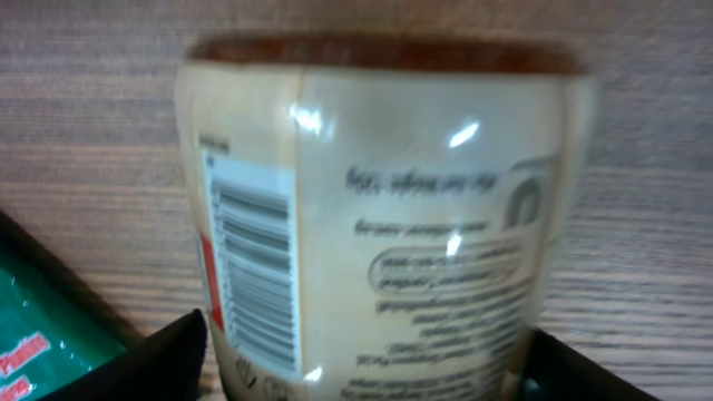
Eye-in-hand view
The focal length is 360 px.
What's the depth of point (182, 159) in this frame? Answer: 10.9 centimetres.
Depth estimate for point (55, 56), please. Answer: 10.0 centimetres.
Work out how far point (150, 84) is from the camera's viewpoint. Answer: 10.1 centimetres.
What's the distance from my viewpoint to point (70, 367)? Answer: 13.1 centimetres.
Give me the range from the camera to point (634, 189). Answer: 10.4 centimetres.
is point (85, 357) more distant from the lens than point (334, 45)
True or false? Answer: True.
need distance point (70, 367) to point (334, 45) Answer: 14.6 centimetres.
